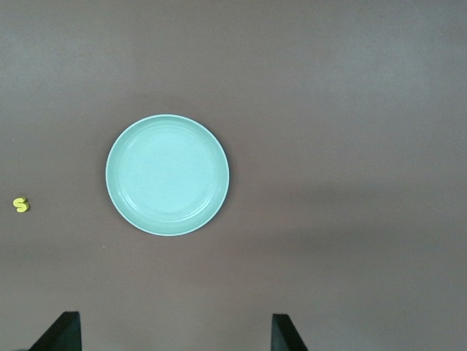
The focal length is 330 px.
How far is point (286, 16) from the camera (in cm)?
48.7
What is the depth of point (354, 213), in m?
0.574
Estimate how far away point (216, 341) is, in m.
0.641
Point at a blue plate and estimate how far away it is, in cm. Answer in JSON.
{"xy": [168, 165], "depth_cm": 53.8}
